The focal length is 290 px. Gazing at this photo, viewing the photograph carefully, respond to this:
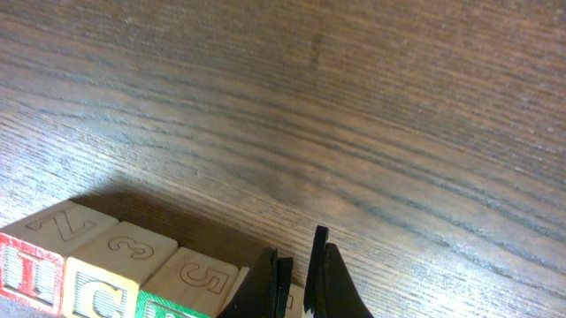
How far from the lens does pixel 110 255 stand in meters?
0.111

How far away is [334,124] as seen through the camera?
107 millimetres

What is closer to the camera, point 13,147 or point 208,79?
point 208,79

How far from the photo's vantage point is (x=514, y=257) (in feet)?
0.355

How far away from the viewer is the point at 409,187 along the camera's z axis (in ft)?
0.354

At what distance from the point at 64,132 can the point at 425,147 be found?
0.151m

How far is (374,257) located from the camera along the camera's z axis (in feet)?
0.385

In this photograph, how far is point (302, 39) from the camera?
0.332ft

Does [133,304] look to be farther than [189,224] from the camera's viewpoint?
No

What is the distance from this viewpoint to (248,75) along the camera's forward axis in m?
0.107

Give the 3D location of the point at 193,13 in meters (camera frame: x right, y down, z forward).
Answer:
(-0.032, -0.053, 0.105)

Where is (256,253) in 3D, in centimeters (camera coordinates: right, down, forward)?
(-1.1, 4.1, 12.6)

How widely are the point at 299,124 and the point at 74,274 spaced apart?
0.101m

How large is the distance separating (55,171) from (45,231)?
0.107ft

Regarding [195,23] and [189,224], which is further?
[189,224]

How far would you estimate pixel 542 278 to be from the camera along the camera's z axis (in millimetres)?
109

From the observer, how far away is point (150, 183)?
0.126 metres

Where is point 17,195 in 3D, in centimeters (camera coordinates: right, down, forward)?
(-12.9, 1.8, 13.9)

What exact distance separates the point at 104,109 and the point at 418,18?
0.411 ft

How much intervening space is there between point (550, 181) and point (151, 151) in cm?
15.1
